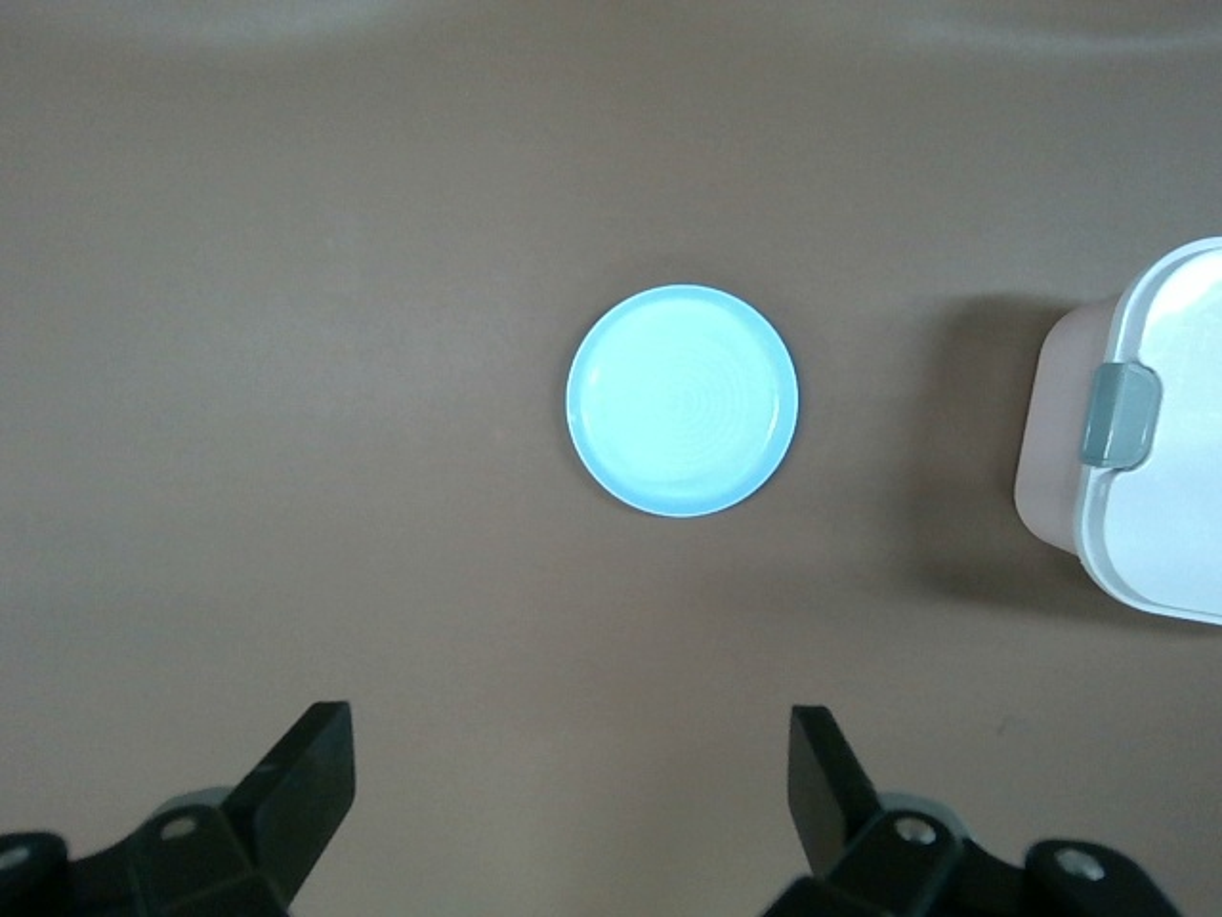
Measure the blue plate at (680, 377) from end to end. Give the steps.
Actual span ≈ 18.6 cm
Edge pixels: (682, 285), (682, 516)
Apparent span = 516 − 285 = 231 px
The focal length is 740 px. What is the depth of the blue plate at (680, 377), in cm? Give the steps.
Depth = focal length × actual span ÷ apparent span = 740 × 18.6 ÷ 231 = 59.6 cm
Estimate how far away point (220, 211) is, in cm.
61.0
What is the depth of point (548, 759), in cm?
64.1
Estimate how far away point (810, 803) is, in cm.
13.6
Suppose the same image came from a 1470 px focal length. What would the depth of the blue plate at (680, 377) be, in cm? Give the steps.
Depth = focal length × actual span ÷ apparent span = 1470 × 18.6 ÷ 231 = 118.4 cm
